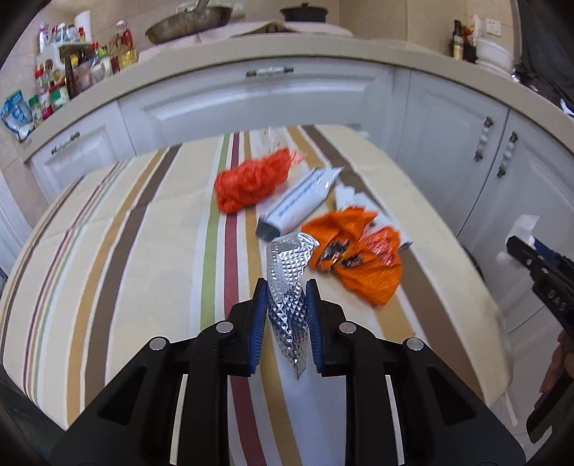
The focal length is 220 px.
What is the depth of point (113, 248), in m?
0.209
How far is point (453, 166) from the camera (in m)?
0.468
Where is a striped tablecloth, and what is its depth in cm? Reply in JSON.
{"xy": [143, 251], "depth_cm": 20.4}
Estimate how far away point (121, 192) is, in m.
0.303
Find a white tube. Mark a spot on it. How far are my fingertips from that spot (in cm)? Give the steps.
Where the fingertips would meet: at (287, 290), depth ≈ 13.1 cm
White tube: at (301, 204), depth ≈ 21.1 cm
Ahead = object depth - fingertip depth = 21.1 - 13.1 = 8.0 cm
Right of the fingertips ≈ 1.3 cm
Down from the fingertips ≈ -6.1 cm
Total distance = √(ahead² + right² + down²) = √(8.0² + 1.3² + (-6.1)²) = 10.1 cm
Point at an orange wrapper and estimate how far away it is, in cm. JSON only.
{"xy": [359, 262], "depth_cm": 15.6}
